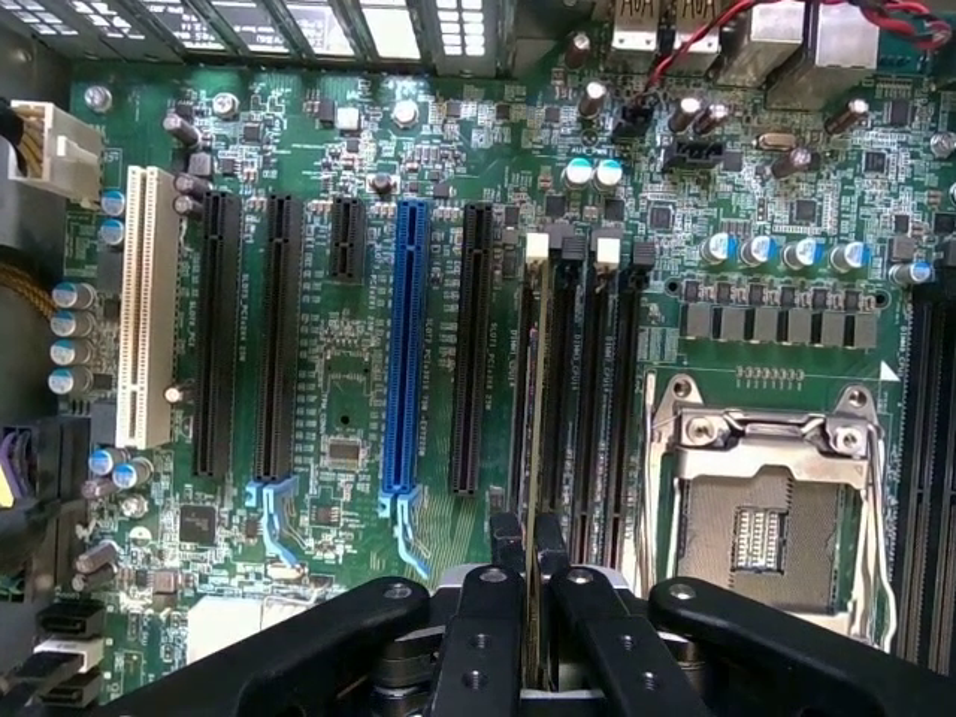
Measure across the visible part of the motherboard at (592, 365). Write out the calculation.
Physical span ≈ 27.1 cm
Edges: (51, 381), (906, 356)
Apparent span = √((906 - 51)² + (381 - 356)²) = 855 px
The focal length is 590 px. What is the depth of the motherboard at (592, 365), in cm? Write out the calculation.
Depth = focal length · physical span / apparent span = 590 · 27.1 / 855 = 18.7 cm
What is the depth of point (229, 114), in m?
0.188
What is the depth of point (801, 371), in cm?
18.6
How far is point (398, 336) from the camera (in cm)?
18.2
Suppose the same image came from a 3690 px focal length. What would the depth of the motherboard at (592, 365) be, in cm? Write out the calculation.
Depth = focal length · physical span / apparent span = 3690 · 27.1 / 855 = 117.0 cm
